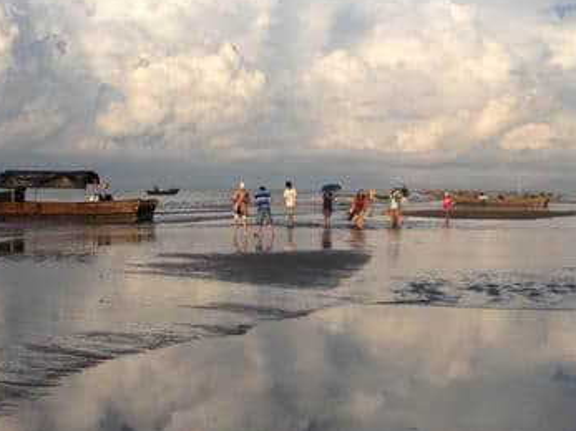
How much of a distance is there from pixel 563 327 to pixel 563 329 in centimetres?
15

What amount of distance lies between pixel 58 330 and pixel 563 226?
3885 cm

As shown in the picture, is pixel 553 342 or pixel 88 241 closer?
pixel 553 342

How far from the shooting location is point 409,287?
58.3 ft

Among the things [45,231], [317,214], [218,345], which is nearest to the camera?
[218,345]

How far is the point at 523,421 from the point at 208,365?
3.87 metres

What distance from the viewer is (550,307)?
15168 mm

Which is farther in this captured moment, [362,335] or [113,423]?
[362,335]

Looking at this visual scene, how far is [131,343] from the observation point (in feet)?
37.5

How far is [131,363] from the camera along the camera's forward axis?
10191 mm

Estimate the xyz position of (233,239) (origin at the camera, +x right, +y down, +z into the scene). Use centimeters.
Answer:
(-221, 96, 3306)

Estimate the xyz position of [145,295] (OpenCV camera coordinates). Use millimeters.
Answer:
(-2845, 1599, 16383)

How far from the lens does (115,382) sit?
9276mm

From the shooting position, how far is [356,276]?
66.0ft

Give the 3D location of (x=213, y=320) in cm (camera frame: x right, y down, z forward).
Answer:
(-123, 172, 1354)

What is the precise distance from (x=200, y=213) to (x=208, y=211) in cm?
397

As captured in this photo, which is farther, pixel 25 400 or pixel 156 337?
pixel 156 337

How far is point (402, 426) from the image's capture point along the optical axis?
768cm

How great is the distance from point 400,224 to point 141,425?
38.4 m

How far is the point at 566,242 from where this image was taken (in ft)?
107

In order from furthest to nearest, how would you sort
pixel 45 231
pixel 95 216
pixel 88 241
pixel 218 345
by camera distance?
pixel 95 216
pixel 45 231
pixel 88 241
pixel 218 345

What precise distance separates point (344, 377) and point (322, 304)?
585cm

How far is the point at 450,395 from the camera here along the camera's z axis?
878 cm
